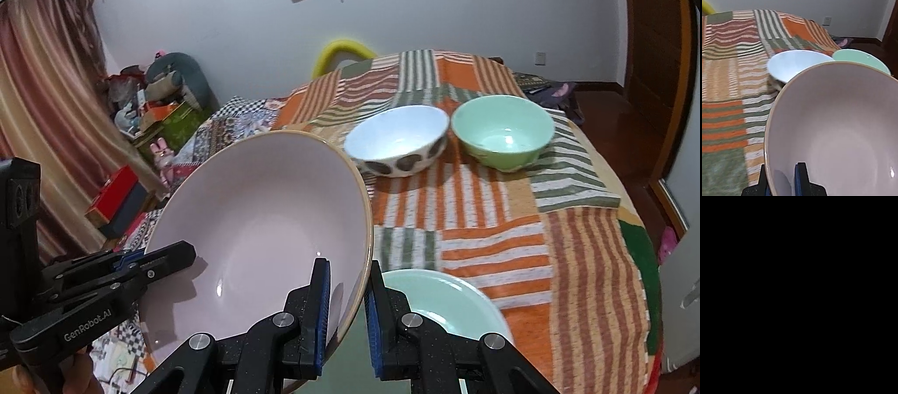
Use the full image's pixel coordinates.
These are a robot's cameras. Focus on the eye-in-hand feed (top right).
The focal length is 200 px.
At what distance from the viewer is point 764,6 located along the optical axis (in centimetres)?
152.1

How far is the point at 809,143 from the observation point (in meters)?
0.155

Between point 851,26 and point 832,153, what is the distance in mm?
2201

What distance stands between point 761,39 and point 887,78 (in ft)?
1.750

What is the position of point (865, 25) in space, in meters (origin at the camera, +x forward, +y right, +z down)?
(2.181, 0.782, -0.870)

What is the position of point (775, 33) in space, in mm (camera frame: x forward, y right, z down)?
(684, -85, -233)

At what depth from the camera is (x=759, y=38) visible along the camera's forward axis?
637 millimetres

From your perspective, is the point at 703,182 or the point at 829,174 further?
the point at 703,182

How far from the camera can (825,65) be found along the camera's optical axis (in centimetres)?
15.5

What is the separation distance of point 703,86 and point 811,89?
0.318 m

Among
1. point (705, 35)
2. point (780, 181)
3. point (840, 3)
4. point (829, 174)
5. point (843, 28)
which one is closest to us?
point (780, 181)

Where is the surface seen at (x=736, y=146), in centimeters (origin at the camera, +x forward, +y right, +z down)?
(29.9, -10.2, 7.7)

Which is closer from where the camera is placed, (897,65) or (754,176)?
(754,176)

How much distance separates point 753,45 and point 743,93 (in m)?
0.263

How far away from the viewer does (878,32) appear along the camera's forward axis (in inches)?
92.43

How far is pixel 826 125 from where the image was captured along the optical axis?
168 mm

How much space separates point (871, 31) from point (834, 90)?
8.008 feet

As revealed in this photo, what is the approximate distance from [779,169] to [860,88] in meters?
0.106

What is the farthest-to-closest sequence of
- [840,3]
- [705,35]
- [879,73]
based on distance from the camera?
[840,3] > [705,35] > [879,73]

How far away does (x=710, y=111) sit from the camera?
34.6 centimetres

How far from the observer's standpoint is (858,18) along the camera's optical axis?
2.058 m

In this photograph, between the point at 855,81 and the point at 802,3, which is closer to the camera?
the point at 855,81

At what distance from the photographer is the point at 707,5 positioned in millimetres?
1265
